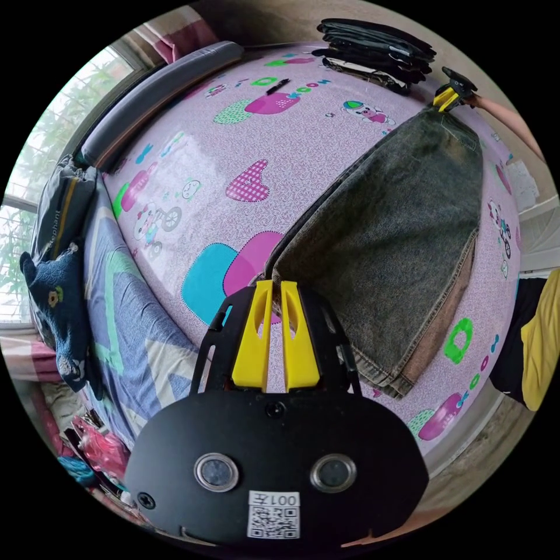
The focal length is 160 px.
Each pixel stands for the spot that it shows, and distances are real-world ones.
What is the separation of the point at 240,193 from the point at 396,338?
388 millimetres

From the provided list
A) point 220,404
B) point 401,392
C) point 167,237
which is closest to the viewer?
point 220,404

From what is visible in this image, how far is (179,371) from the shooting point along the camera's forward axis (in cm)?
23.5

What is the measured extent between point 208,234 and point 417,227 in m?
0.399

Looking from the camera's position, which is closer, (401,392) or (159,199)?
(401,392)

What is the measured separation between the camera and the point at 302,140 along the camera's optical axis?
0.279m

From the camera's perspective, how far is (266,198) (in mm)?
281

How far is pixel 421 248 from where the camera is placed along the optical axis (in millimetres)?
233

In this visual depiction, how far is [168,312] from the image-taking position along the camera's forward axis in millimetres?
302

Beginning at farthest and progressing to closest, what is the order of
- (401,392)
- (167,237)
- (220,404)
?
(167,237) > (401,392) > (220,404)

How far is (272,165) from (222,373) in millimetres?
356

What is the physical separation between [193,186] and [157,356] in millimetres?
371

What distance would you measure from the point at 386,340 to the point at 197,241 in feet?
1.288

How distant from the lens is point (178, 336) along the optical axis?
264 millimetres

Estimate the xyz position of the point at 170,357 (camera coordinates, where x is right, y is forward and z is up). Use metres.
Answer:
(-0.206, 0.239, -0.133)

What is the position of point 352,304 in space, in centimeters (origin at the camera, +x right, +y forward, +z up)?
(11.1, 25.2, -3.4)

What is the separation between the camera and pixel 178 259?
0.303 metres

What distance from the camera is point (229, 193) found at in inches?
11.52

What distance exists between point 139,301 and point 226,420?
0.347 metres

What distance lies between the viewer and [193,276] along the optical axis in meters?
0.295

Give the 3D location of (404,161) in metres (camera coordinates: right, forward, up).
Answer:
(0.255, 0.230, 0.257)

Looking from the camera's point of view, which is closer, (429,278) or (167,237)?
(429,278)
